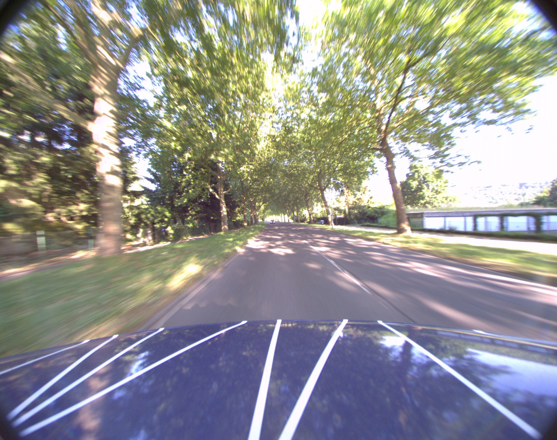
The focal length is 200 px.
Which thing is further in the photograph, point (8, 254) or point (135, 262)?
point (8, 254)

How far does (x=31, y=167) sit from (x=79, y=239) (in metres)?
4.94

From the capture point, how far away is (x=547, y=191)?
58535 millimetres

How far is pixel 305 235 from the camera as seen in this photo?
18.0 metres

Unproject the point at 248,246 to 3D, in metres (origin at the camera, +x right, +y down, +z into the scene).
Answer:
(-1.94, 1.51, 12.14)

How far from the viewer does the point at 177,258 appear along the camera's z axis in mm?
8001

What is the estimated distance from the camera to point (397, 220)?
13.1 m

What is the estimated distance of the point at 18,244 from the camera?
9.10 metres

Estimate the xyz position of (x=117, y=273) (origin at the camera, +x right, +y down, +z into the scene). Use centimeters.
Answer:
(-461, 145, 557)

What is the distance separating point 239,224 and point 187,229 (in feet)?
124

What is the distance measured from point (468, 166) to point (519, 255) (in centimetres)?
427

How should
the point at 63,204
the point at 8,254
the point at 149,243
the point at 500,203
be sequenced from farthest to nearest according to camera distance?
the point at 500,203, the point at 149,243, the point at 63,204, the point at 8,254

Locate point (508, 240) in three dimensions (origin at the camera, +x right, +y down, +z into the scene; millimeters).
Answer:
(14234, 1133, 12186)

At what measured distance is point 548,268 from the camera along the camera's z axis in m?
5.25

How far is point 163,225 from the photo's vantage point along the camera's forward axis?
1804 centimetres

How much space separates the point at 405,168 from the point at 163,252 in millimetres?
13900

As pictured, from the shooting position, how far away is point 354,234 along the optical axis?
15648 mm

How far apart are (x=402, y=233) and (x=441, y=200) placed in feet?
143

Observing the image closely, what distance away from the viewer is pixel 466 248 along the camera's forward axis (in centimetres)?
824

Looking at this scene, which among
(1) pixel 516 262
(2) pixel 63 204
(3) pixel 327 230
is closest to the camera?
(1) pixel 516 262

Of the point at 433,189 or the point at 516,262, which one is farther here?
the point at 433,189

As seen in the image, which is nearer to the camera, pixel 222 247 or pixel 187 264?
pixel 187 264

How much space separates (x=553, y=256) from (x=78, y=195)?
26.5 metres
